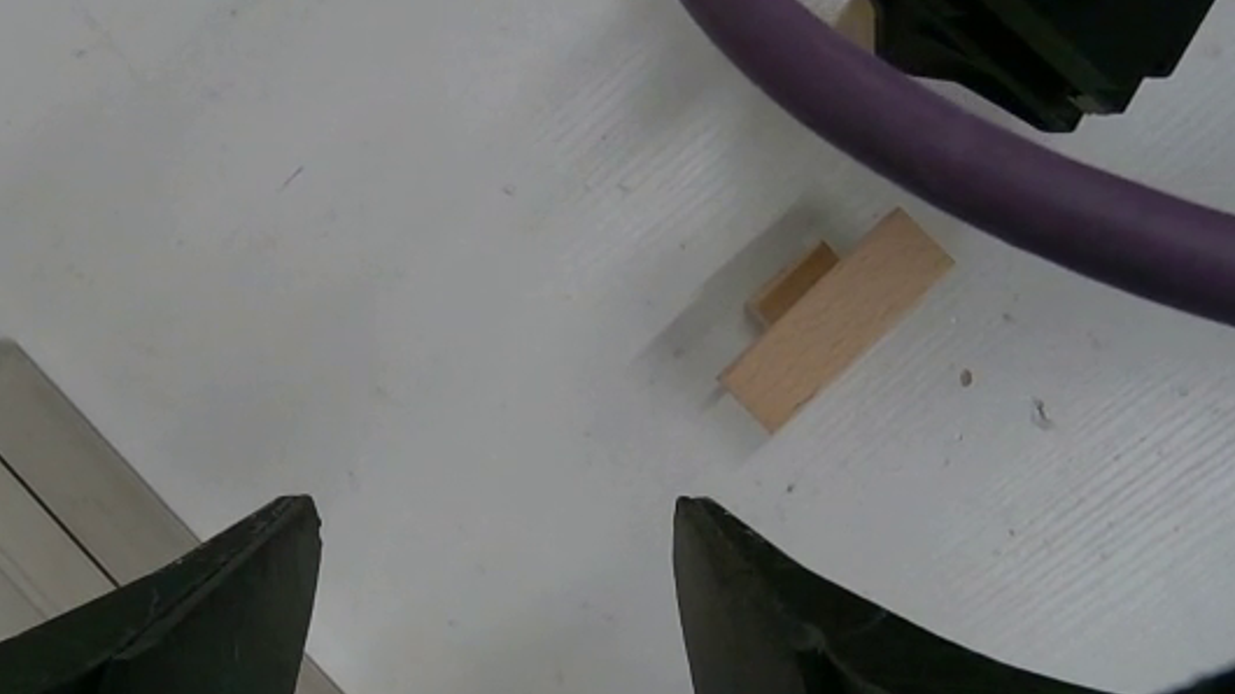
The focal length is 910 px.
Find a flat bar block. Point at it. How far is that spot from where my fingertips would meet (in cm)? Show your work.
Where the fingertips would meet: at (488, 515), depth ≈ 14.9 cm
Flat bar block: at (837, 322), depth ≈ 27.6 cm
Ahead = object depth - fingertip depth = 27.6 - 14.9 = 12.7 cm
Right of the fingertips ≈ 10.1 cm
Down from the fingertips ≈ -4.5 cm
Total distance = sqrt(ahead^2 + right^2 + down^2) = sqrt(12.7^2 + 10.1^2 + (-4.5)^2) = 16.8 cm
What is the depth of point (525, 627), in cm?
34.3
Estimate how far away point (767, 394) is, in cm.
28.0
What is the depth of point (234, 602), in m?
0.11
